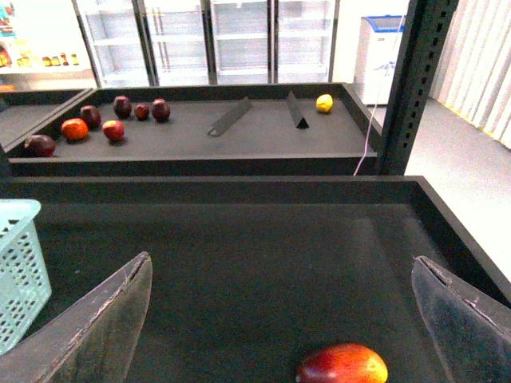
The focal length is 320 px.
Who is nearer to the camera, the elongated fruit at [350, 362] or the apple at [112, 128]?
the elongated fruit
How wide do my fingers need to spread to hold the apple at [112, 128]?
approximately 6.8 centimetres
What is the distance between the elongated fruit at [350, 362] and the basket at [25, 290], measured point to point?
approximately 49.6 centimetres
